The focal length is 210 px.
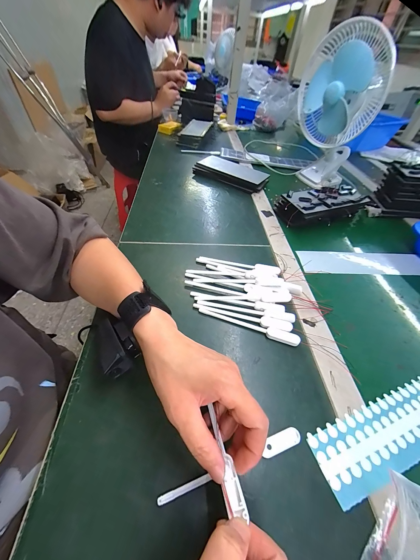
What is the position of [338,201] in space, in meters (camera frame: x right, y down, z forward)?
(0.284, -0.172, 0.466)

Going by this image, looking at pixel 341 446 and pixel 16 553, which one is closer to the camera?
pixel 16 553

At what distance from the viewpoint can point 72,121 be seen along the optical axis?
1730 mm

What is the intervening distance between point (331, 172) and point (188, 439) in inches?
29.40

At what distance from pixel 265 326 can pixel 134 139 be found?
119.5 centimetres

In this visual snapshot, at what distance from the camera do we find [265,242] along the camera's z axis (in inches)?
17.24

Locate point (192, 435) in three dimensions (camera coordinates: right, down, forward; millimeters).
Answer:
(-14, 124, 169)

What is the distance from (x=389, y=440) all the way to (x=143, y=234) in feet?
1.528

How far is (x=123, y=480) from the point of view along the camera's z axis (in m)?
0.194

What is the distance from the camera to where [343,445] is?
22.2 centimetres

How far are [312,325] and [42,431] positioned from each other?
37.9 centimetres

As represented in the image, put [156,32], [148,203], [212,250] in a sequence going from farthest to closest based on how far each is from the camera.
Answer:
[156,32] → [148,203] → [212,250]

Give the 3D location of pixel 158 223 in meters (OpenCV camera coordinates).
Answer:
(-0.111, -0.123, 0.459)

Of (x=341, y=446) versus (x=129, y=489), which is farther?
(x=341, y=446)

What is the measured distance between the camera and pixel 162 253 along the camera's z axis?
39.6 centimetres

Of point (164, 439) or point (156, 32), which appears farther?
point (156, 32)

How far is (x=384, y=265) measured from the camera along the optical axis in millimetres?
437

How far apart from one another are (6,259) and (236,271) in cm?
29.0

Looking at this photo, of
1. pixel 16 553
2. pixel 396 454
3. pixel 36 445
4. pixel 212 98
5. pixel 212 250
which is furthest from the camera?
pixel 212 98

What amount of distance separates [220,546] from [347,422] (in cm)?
18.4

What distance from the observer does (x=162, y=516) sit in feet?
0.592

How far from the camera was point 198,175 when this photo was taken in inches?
24.18

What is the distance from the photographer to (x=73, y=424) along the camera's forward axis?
21.8 centimetres
